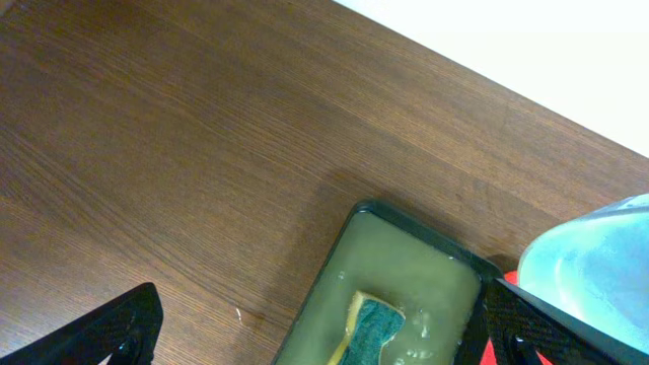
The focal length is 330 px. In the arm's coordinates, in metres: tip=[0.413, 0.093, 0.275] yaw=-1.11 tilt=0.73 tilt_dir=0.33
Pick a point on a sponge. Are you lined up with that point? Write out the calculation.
Sponge: pixel (375, 319)
Spot straight below the gripper: (295, 280)
Offset right in the picture: about 0.082 m
Offset up in the picture: about -0.037 m
Picture right, in the arm's axes = (cos(yaw), sin(yaw)) = (cos(-1.11), sin(-1.11)) = (0.445, -0.896)
Picture up, in the arm's axes = (-sin(yaw), cos(yaw)) = (0.896, 0.445)
Move = offset right * picture right + offset up * picture up = 0.082 * (0.445, -0.896) + (-0.037) * (0.896, 0.445) = (0.003, -0.090) m
Goal = tip + move = (0.413, 0.093) + (0.003, -0.090) = (0.416, 0.003) m
Length of the move = sqrt(0.003^2 + (-0.090)^2) = 0.090 m
Lined up (within 0.02 m)? 0.090 >= 0.02, so no
